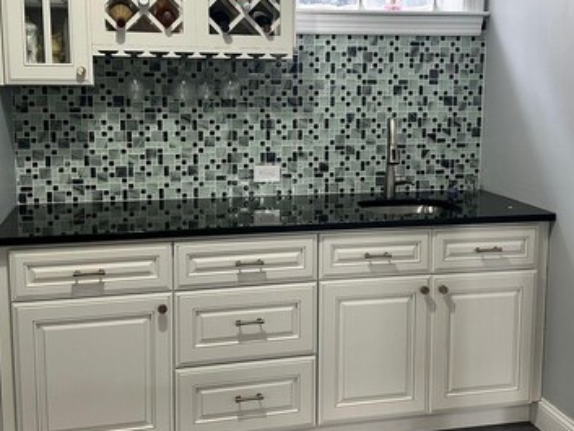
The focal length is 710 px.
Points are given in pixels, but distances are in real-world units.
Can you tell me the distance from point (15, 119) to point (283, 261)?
48.4 inches

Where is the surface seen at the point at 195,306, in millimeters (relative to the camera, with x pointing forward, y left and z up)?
(2553, 323, -322)

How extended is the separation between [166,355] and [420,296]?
3.19ft

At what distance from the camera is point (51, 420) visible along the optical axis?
251cm

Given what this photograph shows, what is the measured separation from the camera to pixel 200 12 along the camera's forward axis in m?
2.61

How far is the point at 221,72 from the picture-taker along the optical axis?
2.98 meters

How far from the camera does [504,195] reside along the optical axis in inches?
122

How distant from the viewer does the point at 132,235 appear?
8.01 feet

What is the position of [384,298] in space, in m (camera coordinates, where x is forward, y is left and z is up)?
(2.71, -0.37, -0.31)

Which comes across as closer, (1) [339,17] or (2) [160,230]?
(2) [160,230]

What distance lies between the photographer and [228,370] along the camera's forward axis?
2.62 m

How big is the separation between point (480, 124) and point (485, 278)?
0.86 metres

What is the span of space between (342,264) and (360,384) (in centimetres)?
48

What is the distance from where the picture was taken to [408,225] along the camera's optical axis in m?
2.66

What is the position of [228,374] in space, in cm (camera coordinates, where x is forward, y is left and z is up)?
(262, 21, -58)

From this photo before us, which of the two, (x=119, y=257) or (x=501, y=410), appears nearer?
(x=119, y=257)

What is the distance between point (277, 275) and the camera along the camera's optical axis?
2.60 m

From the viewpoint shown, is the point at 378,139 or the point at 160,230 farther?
the point at 378,139

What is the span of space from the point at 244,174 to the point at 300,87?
0.45 meters

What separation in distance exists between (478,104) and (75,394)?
83.7 inches

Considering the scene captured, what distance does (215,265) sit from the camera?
2542 millimetres
